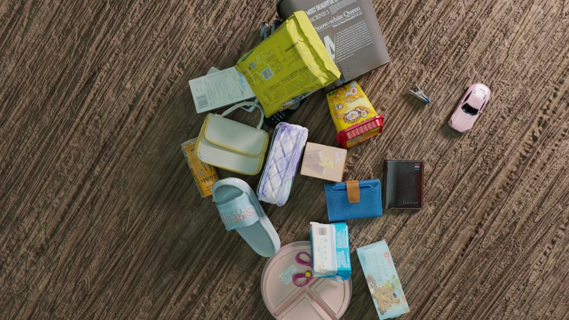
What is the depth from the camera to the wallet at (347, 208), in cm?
97.7
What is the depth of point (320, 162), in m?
0.927
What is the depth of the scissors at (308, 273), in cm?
98.7
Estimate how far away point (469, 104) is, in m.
0.935
